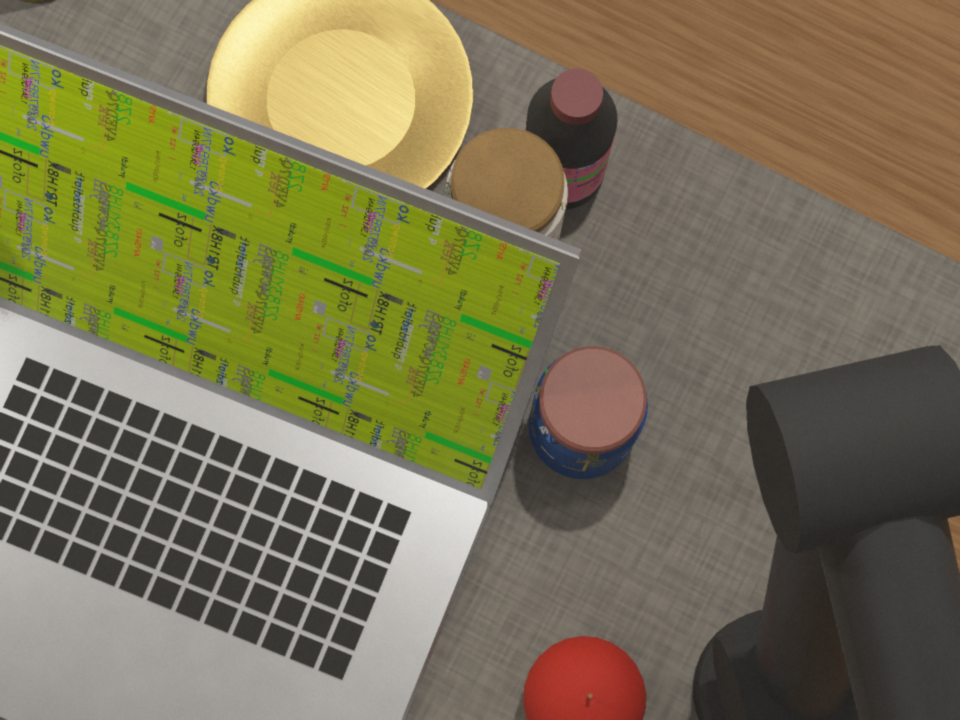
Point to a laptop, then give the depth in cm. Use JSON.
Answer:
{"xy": [238, 405], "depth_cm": 112.3}

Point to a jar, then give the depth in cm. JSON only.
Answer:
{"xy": [587, 412], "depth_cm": 103.9}

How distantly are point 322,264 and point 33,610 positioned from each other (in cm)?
28.7

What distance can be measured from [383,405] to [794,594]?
0.322m

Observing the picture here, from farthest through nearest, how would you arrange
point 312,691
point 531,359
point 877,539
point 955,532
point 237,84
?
1. point 955,532
2. point 237,84
3. point 312,691
4. point 531,359
5. point 877,539

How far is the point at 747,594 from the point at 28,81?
530 mm

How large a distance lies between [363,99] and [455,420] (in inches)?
9.52

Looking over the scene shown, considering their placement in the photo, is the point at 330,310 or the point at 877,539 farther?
the point at 330,310

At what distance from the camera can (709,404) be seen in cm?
114.0

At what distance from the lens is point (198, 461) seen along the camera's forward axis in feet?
3.653

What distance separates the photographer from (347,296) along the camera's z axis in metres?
1.031

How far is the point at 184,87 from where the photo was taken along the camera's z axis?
118.1 cm

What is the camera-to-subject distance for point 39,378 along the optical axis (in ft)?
3.685

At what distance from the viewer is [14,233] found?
3.555ft

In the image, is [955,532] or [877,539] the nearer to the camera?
[877,539]

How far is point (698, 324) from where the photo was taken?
1152mm

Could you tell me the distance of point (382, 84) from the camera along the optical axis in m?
1.180

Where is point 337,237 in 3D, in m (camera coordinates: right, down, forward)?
(-0.080, -0.069, 1.003)

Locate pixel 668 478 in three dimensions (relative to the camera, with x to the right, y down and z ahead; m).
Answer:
(0.119, 0.075, 1.129)
